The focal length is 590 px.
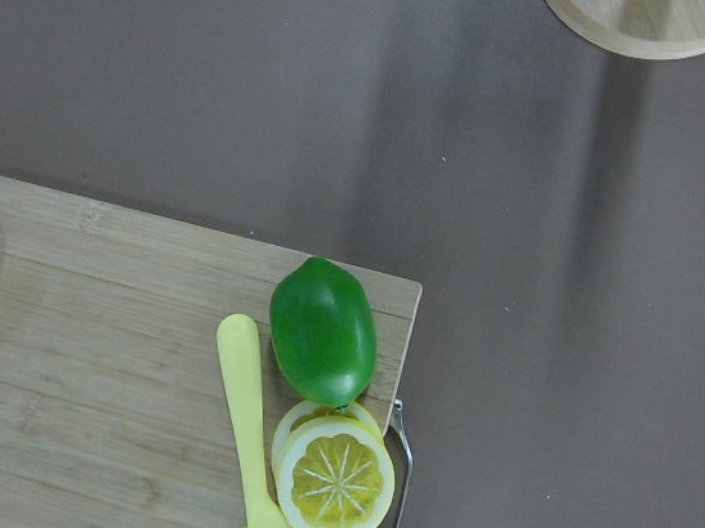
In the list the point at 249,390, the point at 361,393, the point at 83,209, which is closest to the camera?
the point at 361,393

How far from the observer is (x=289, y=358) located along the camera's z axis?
277mm

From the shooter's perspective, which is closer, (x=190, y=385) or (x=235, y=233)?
(x=190, y=385)

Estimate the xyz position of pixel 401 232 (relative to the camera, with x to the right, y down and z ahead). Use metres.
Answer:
(0.028, -0.018, 0.337)

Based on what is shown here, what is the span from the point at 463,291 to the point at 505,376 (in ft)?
0.170

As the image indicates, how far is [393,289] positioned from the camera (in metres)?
0.318

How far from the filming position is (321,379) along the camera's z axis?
27.4 cm

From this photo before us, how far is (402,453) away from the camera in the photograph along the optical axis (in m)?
0.322

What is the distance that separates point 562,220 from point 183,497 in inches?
9.98

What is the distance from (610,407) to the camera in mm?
318

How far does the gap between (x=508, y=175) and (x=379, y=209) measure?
0.076 meters

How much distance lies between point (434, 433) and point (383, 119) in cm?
18.0

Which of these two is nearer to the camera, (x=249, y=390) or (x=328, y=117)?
(x=249, y=390)

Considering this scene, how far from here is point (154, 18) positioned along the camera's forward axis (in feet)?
1.191

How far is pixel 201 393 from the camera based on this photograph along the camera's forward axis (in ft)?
1.049

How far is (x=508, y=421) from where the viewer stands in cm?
32.2

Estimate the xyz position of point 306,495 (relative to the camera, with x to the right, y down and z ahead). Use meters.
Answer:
(-0.023, 0.114, 0.294)

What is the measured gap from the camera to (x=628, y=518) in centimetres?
31.1

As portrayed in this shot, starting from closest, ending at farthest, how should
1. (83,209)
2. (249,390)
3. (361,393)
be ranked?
(361,393)
(249,390)
(83,209)

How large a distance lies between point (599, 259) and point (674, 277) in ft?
0.136

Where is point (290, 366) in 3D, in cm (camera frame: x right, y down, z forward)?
(-2.9, 4.7, 27.7)

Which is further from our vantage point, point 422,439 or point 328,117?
point 328,117

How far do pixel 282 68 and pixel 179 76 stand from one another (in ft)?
0.203
